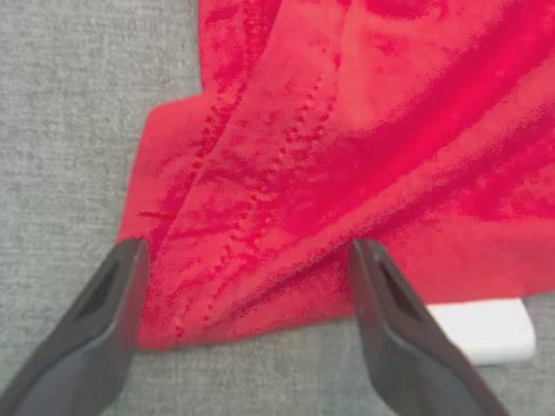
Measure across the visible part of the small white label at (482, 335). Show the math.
Real size ≈ 1.4 cm
Endpoints: (479, 300), (485, 366)
Size in the image = √((485 - 479)² + (366 - 300)²) = 66 px
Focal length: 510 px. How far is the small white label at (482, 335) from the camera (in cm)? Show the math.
Distance = focal length × real size / size in the image = 510 × 1.4 / 66 = 10.8 cm
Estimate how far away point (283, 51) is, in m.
0.108
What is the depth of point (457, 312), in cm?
10.5
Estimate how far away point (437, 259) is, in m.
0.108
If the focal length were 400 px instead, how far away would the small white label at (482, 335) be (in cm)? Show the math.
Distance = focal length × real size / size in the image = 400 × 1.4 / 66 = 8.5 cm
